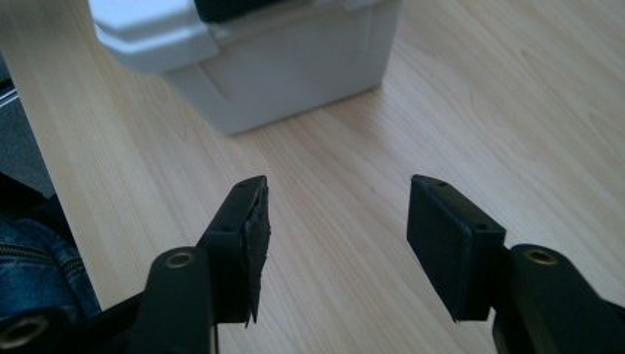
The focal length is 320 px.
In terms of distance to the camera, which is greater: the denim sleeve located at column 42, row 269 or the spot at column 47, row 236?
the spot at column 47, row 236
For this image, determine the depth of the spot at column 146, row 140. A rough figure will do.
297 mm
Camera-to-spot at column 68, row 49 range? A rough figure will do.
342 mm
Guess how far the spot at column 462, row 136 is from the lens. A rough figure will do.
263 mm
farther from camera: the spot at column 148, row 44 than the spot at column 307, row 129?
no
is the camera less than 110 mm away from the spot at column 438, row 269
yes
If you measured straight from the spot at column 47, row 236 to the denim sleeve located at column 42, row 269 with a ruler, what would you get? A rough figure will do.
69 mm
